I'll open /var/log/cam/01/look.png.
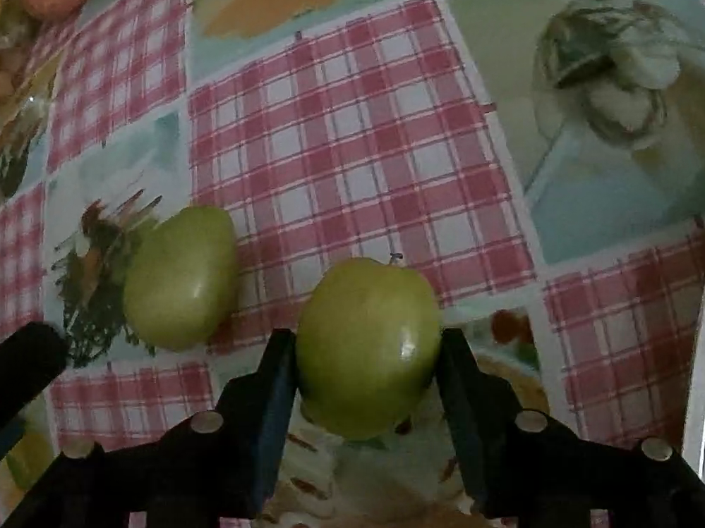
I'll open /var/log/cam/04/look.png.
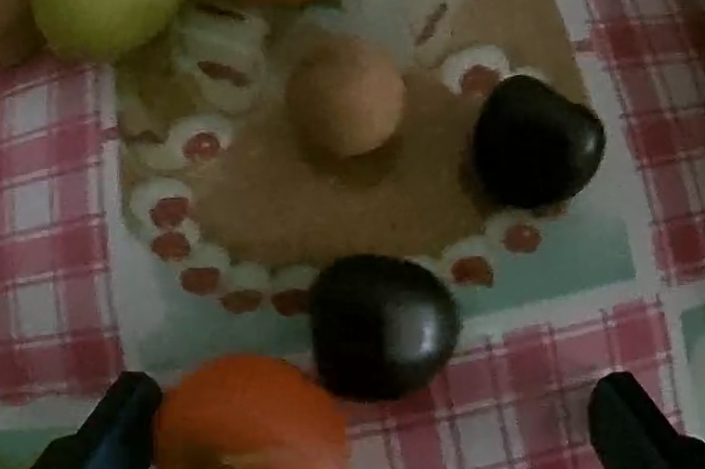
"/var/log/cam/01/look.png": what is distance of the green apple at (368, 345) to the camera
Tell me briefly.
Approximately 10.0 centimetres.

